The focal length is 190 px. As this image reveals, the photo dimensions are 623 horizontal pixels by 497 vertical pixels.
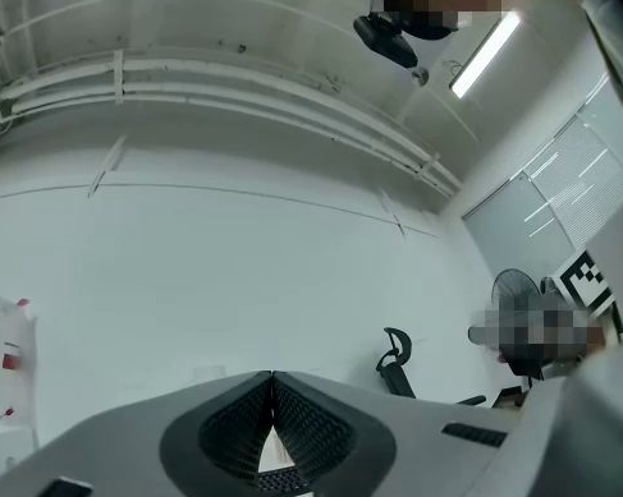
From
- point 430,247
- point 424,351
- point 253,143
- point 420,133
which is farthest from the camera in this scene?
point 420,133

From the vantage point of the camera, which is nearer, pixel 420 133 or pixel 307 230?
pixel 307 230

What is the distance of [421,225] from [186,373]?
286.2 centimetres

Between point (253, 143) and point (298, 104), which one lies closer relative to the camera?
point (298, 104)

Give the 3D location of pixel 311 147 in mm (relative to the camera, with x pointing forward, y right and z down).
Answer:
(2257, 25, -1223)

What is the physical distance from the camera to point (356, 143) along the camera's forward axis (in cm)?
186.1

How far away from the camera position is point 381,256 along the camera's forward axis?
159.5 cm

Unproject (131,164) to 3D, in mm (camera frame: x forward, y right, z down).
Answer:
(1021, -1286, -688)

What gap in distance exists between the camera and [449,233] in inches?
118.78

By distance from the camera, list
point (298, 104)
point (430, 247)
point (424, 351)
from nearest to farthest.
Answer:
point (424, 351) → point (298, 104) → point (430, 247)

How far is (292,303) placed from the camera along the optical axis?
963mm

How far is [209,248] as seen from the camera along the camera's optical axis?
3.001ft

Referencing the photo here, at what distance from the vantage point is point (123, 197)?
821 mm

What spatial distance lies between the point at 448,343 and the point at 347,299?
119.3cm

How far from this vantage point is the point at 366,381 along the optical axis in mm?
906

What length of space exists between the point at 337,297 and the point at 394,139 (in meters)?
1.777

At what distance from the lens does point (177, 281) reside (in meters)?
0.741

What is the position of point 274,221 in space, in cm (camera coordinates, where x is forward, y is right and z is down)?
(123.6, -23.7, -17.7)

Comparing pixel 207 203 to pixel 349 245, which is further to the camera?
pixel 349 245

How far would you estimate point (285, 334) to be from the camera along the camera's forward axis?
85.3cm

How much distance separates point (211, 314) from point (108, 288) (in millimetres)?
509

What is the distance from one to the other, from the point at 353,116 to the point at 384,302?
156.5 centimetres

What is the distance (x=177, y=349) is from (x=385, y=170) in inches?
135.83
